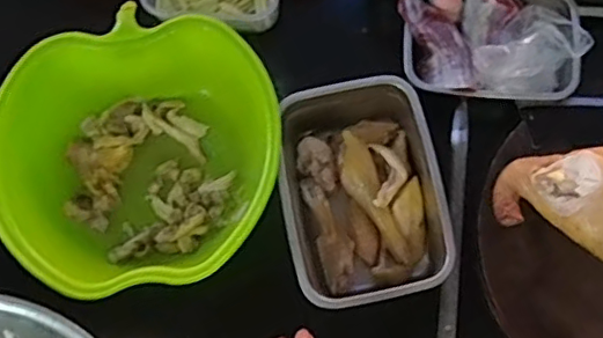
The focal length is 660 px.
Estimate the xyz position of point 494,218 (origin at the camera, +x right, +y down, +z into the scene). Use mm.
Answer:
(191, 49, 638)

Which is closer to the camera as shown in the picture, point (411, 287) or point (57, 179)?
point (411, 287)

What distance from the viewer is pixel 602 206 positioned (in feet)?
1.862

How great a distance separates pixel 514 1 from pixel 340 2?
12.57 inches

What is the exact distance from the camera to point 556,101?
665 millimetres

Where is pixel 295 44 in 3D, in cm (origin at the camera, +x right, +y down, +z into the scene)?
(-0.8, -18.7, 99.0)

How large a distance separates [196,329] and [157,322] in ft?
0.169

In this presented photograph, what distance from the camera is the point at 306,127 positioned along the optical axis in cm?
70.3

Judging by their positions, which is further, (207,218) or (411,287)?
(207,218)

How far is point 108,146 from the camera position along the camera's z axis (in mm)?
712

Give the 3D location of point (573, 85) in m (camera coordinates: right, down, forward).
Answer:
(0.286, -0.088, 0.665)

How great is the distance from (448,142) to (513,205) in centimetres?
10.8

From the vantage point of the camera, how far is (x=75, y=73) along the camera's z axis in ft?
2.225

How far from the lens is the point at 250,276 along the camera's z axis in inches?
35.94

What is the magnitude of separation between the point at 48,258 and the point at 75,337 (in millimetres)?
102

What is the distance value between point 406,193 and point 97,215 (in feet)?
1.042

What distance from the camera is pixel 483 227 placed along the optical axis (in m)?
0.644

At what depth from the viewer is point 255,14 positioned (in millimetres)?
744

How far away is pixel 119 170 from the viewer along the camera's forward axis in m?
0.718

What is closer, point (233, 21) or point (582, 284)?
point (582, 284)

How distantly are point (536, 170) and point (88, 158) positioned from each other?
0.453 metres
